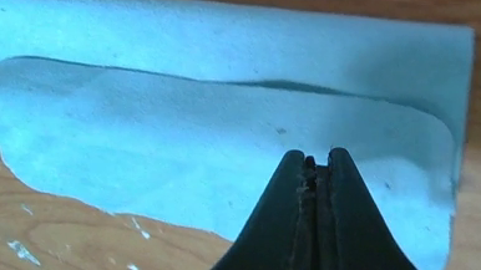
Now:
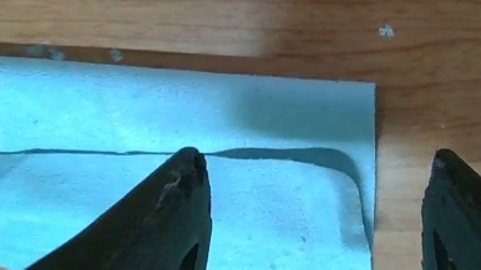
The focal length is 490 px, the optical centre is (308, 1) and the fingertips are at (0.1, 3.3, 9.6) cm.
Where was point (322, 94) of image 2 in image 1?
[415, 39]
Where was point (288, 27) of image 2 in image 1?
out of view
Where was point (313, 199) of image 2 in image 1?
[400, 146]
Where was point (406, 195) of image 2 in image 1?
out of view
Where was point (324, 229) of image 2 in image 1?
[410, 179]
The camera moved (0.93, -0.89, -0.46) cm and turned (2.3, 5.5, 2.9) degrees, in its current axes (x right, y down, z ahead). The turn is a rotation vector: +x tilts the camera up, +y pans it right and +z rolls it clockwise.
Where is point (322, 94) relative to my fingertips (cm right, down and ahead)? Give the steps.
Match in image 1: (415, 39)
Lens distortion: small
Corrected for the turn = (415, 39) rotated by (-2.3, -5.5, -2.9) degrees = (369, 54)
Shift in x = 369 - 322 = 47 px
Pixels from centre = 369 - 308 = 61 px
Depth = (focal length × move right - pixels from centre × move ahead) / shift = (490 × 0.93 - 61 × (-0.46)) / 47 = (455.7 - (-28.06)) / 47 = 483.76 / 47 = 10.3 cm
Right of the camera = (x - centre x) × depth / focal length = (322 - 308) × 10.3 / 490 = 0.3 cm
Down from the camera = (y - centre y) × depth / focal length = (94 - 1) × 10.3 / 490 = 2.0 cm
From the fingertips = (right, down, depth) - fingertips = (0.3, 2.0, 10.3) - (0.1, 3.3, 9.6) = (0.2, -1.3, 0.7) cm
If I closed now, would that point be between the fingertips? maybe
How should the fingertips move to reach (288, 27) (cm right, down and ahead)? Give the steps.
Match in image 1: out of view, so can't triangulate
Estimated depth ≈ 10.5 cm
Right of the camera = (x - centre x) × depth / focal length = (288 - 308) × 10.5 / 490 = -0.4 cm
Down from the camera = (y - centre y) × depth / focal length = (27 - 1) × 10.5 / 490 = 0.6 cm
From the fingertips = (right, down, depth) - fingertips = (-0.4, 0.6, 10.5) - (0.1, 3.3, 9.6) = (-0.5, -2.7, 0.9) cm
If I closed now, would that point be between the fingertips? no
